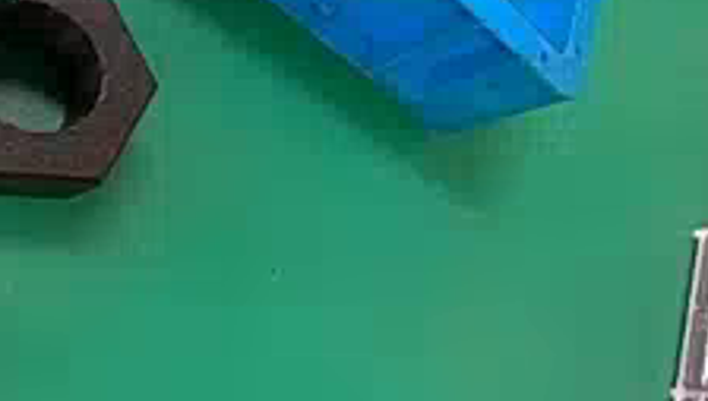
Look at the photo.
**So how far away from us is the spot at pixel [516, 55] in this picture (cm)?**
~35.6 centimeters

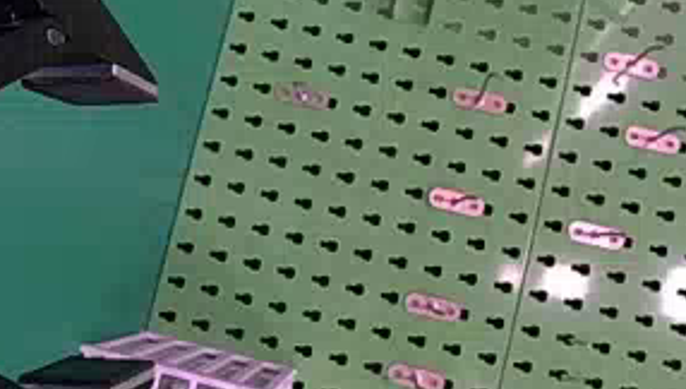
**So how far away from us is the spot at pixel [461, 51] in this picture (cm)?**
~74.6 centimeters

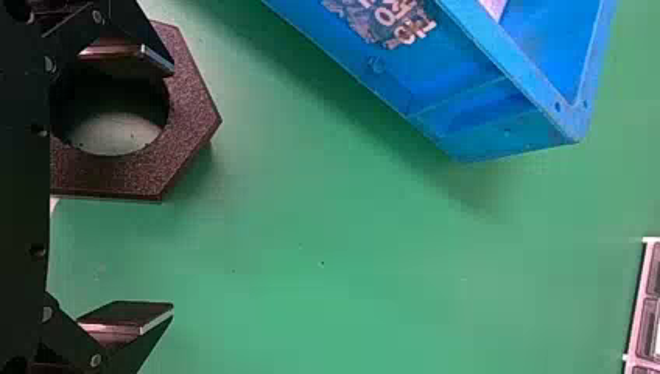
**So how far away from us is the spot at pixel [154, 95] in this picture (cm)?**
~19.8 centimeters

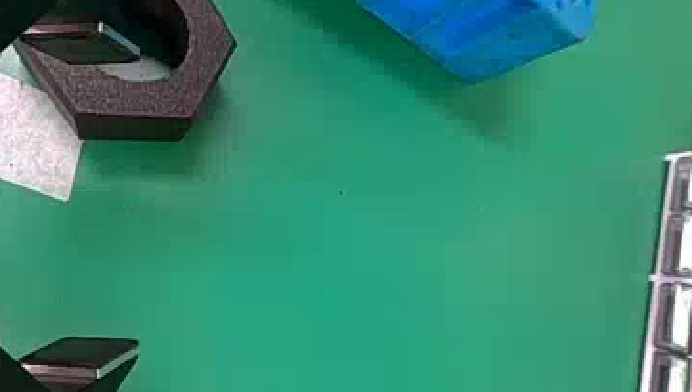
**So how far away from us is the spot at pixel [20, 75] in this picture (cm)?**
~19.9 centimeters

